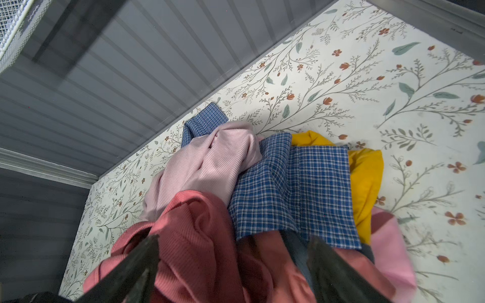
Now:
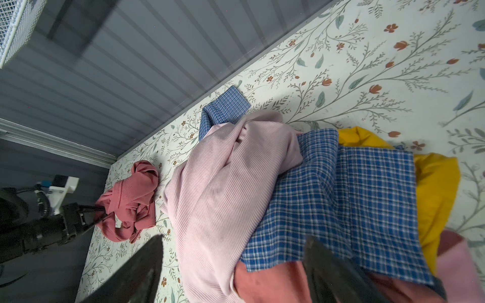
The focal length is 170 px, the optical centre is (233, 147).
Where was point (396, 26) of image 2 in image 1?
[340, 51]
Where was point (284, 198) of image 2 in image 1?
[243, 189]
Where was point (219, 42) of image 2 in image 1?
[199, 64]
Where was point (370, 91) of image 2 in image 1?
[324, 102]
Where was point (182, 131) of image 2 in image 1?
[165, 146]
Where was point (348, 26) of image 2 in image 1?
[305, 51]
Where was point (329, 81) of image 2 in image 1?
[292, 95]
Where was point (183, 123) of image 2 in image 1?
[167, 138]
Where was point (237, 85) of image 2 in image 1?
[216, 102]
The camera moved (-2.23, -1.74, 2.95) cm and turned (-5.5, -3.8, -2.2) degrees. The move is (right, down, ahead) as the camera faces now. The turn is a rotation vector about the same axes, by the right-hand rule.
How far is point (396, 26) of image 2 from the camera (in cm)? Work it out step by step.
In image 1: (340, 51)
Lens distortion: small, but non-square pixels can throw off triangulation
Estimated depth ≈ 27.3 cm
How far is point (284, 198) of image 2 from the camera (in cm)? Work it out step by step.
In image 1: (243, 189)
Lens distortion: small
Without the rotation = (243, 189) rotated by (5.5, 3.8, 2.2) degrees = (253, 173)
Disparity in x = 253 − 284 = -31 px
Pixels from centre = 253 − 233 = 20 px
Depth = (focal length × move right − pixels from centre × move ahead) ÷ disparity = (170 × (-2.23) − 20 × 2.95) ÷ (-31) = (-379.1 − 59) ÷ (-31) = -438.1 ÷ (-31) = 14.1 cm
